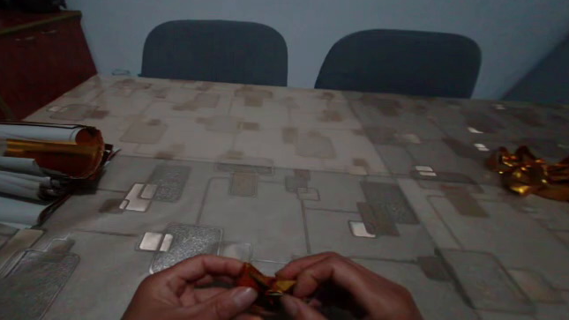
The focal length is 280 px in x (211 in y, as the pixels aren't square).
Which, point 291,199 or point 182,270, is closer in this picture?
point 182,270

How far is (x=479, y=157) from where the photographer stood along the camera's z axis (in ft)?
1.821

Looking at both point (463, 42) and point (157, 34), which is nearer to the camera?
point (157, 34)

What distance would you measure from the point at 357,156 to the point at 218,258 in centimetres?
34.5

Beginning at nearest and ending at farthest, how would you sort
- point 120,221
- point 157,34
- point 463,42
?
point 120,221 → point 157,34 → point 463,42

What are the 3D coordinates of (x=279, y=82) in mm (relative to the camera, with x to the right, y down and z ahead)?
(-17, -284, 771)

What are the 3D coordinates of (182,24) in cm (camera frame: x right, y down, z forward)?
(-26.9, -47.9, 68.5)

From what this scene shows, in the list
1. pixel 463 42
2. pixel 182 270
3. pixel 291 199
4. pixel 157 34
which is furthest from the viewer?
pixel 463 42

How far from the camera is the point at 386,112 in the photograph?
67.2cm

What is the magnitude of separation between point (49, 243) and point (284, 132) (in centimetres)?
41.2

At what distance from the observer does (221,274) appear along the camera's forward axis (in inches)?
8.70

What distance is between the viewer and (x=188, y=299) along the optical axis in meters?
0.214

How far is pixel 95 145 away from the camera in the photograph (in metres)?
0.346

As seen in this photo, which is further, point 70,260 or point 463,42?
point 463,42

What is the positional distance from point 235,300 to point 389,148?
43.3 centimetres

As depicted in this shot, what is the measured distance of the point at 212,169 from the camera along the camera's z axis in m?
0.403

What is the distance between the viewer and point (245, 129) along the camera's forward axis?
517mm

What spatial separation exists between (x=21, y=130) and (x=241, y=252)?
35.2 centimetres

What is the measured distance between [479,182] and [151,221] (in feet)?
1.588

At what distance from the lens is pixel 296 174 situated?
0.430m

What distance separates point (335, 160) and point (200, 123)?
0.848ft

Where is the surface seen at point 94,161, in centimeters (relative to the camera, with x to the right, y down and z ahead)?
(-26.3, 0.4, 34.3)

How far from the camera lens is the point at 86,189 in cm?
32.4
